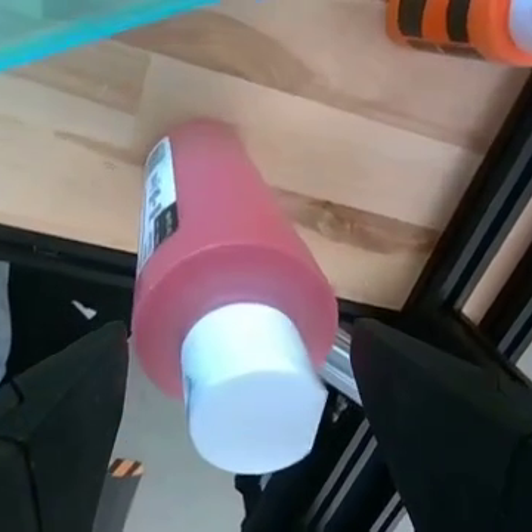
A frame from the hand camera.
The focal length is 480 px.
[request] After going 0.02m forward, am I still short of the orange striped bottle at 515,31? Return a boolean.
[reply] true
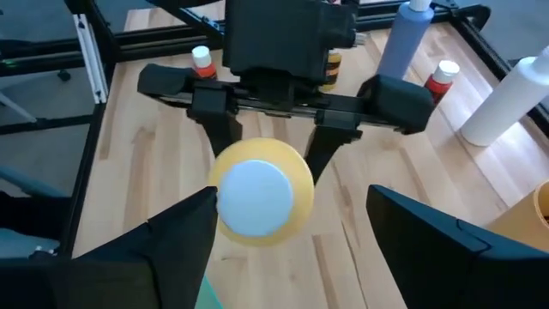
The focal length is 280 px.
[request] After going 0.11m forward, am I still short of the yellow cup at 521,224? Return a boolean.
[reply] true
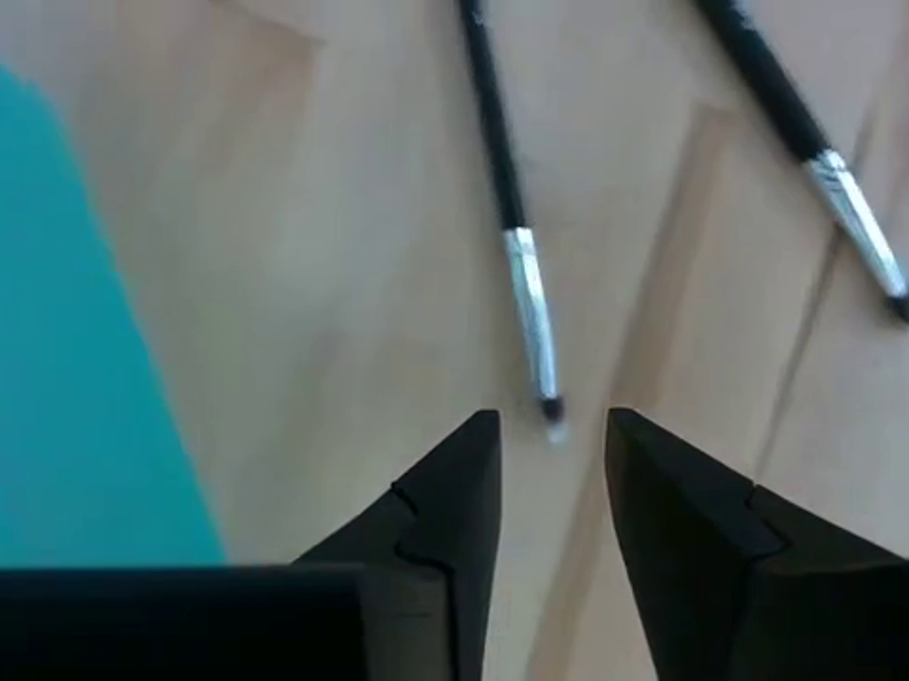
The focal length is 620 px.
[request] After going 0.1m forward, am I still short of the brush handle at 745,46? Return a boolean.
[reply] false
